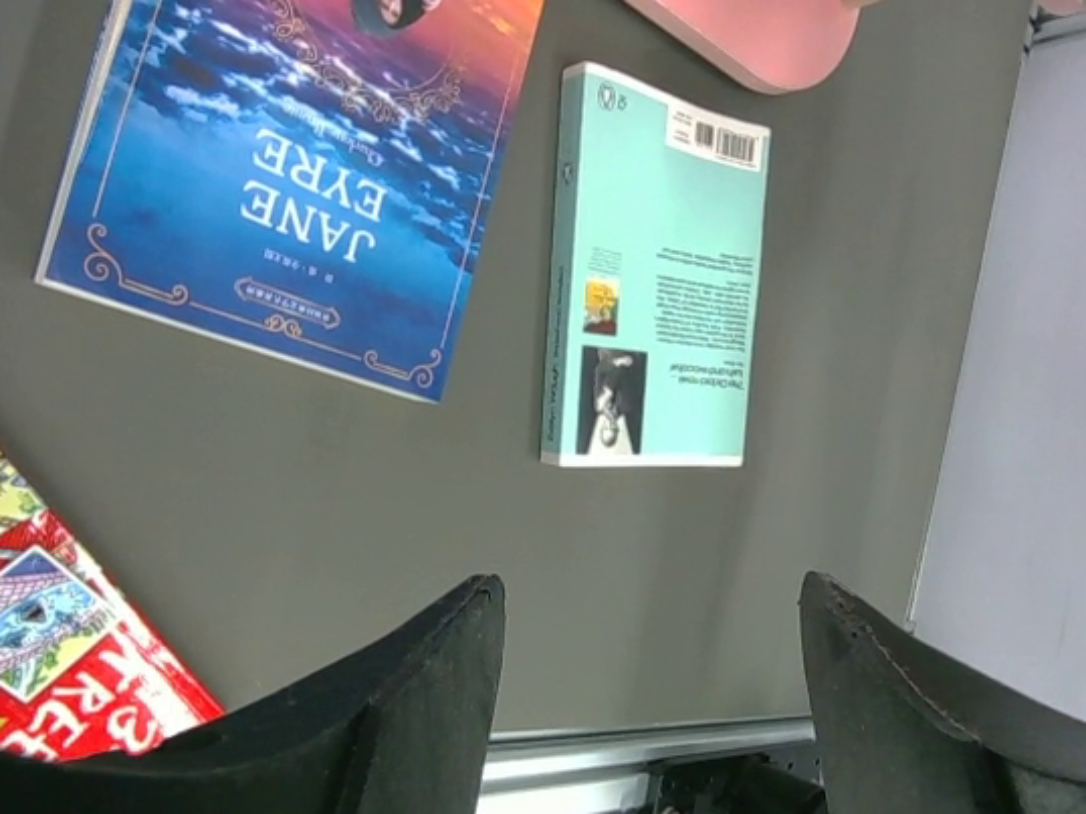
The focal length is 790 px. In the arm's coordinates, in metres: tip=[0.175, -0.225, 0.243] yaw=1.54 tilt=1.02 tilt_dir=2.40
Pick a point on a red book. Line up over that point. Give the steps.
Red book: at (87, 681)
Spot straight below the gripper: (226, 466)
Offset right in the image: about -0.057 m
Offset up in the image: about -0.069 m
Image right, in the arm's axes = (cos(yaw), sin(yaw)) = (cos(1.54), sin(1.54)) = (0.031, 1.000)
Image up, in the arm's axes = (-sin(yaw), cos(yaw)) = (-1.000, 0.031)
Move = offset right * image right + offset up * image up = -0.057 * (0.031, 1.000) + (-0.069) * (-1.000, 0.031) = (0.067, -0.059) m
Target = tip + move = (0.175, -0.225) + (0.067, -0.059) = (0.242, -0.284) m
Distance to move = sqrt(0.067^2 + (-0.059)^2) = 0.089 m
Already lined up (within 0.02 m)? 0.089 >= 0.02, so no
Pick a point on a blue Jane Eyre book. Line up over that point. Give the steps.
Blue Jane Eyre book: at (283, 162)
Spot straight below the gripper: (226, 466)
Offset right in the image: about 0.020 m
Offset up in the image: about 0.113 m
Image right, in the arm's axes = (cos(yaw), sin(yaw)) = (cos(1.54), sin(1.54)) = (0.031, 1.000)
Image up, in the arm's axes = (-sin(yaw), cos(yaw)) = (-1.000, 0.031)
Move = offset right * image right + offset up * image up = 0.020 * (0.031, 1.000) + 0.113 * (-1.000, 0.031) = (-0.112, 0.024) m
Target = tip + move = (0.175, -0.225) + (-0.112, 0.024) = (0.063, -0.201) m
Distance to move = sqrt((-0.112)^2 + 0.024^2) = 0.115 m
Already lined up (within 0.02 m)? 0.115 >= 0.02, so no
